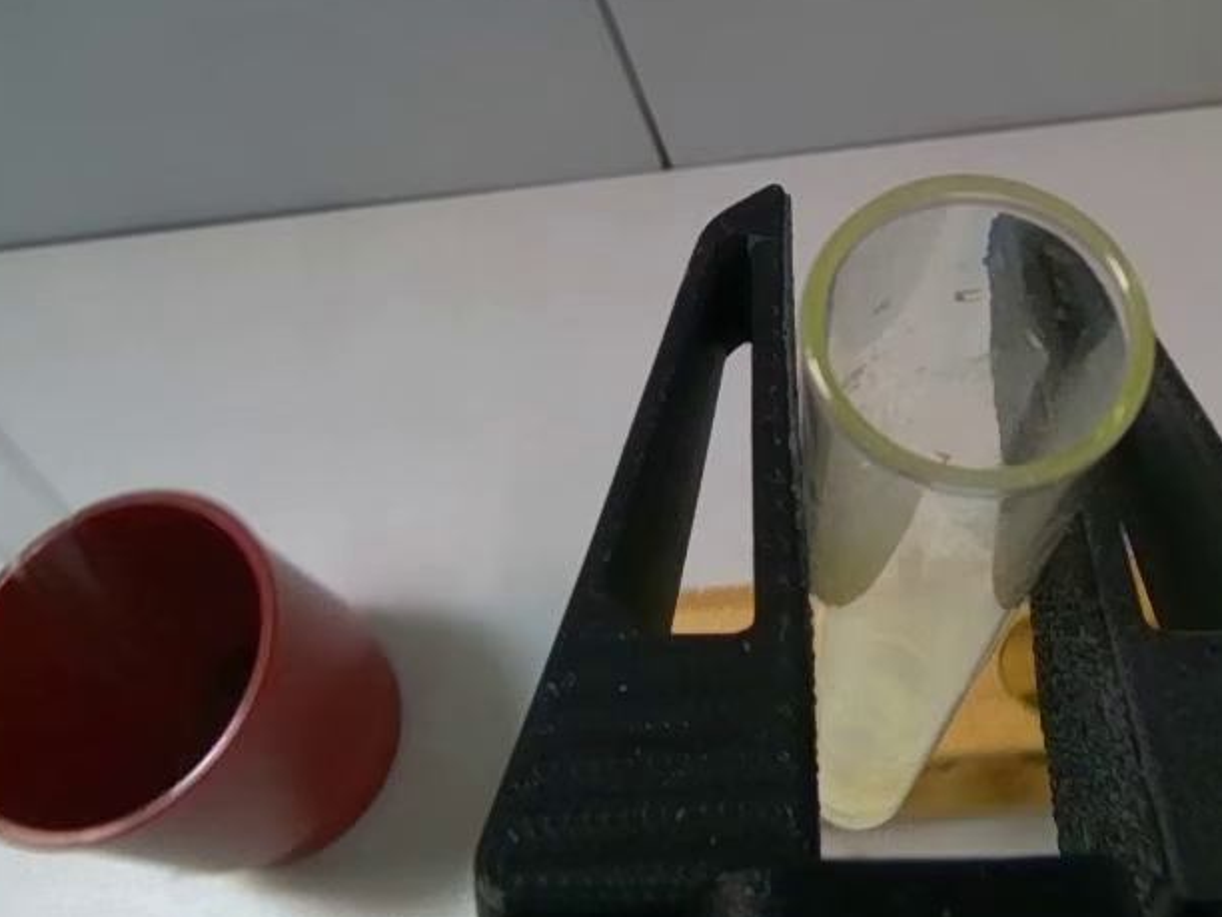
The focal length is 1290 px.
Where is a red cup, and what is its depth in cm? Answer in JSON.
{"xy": [168, 682], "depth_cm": 36.2}
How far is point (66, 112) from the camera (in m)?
0.420
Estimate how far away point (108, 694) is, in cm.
34.4
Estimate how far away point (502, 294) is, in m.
0.449
